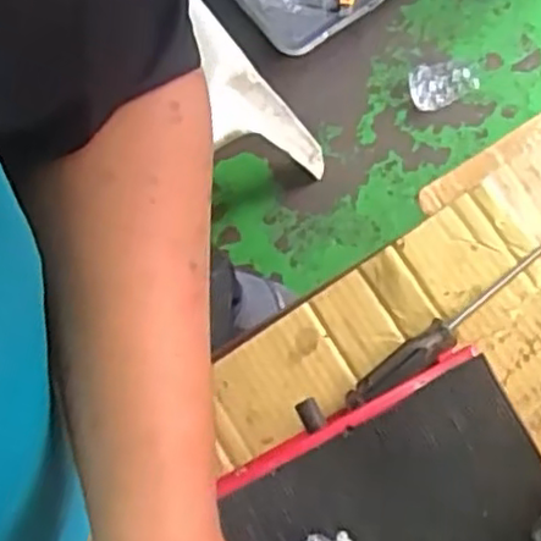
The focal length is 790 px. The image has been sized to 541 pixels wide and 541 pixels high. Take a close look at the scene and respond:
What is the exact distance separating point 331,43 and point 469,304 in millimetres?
899

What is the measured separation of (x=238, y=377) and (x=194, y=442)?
1.159 ft

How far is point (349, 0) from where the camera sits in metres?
1.44

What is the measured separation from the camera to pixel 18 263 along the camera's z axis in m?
0.28

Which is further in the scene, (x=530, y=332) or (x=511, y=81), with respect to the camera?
(x=511, y=81)

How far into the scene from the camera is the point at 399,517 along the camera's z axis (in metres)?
0.51

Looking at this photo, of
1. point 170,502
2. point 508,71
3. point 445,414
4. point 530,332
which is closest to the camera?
point 170,502

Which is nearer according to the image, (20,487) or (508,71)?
(20,487)

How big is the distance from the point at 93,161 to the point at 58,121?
3.7 centimetres

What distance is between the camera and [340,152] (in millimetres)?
1424

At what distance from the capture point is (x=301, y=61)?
141.3 cm

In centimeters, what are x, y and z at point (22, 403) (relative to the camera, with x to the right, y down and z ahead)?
(-9.2, 4.9, 32.0)

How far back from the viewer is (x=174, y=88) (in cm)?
34.8

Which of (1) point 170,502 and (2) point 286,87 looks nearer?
(1) point 170,502

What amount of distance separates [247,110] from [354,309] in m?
0.50

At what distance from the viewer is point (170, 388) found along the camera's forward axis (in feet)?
1.08

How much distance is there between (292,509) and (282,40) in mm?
1062

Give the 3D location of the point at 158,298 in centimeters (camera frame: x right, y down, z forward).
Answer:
(-4.5, 1.1, 33.6)

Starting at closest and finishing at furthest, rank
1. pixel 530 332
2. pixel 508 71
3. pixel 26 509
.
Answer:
pixel 26 509, pixel 530 332, pixel 508 71

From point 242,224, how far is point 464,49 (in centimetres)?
53.2

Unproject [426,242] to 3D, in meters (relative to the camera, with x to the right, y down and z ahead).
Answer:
(0.132, -0.023, 0.662)

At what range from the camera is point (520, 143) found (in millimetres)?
662

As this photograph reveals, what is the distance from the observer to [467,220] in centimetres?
65.8
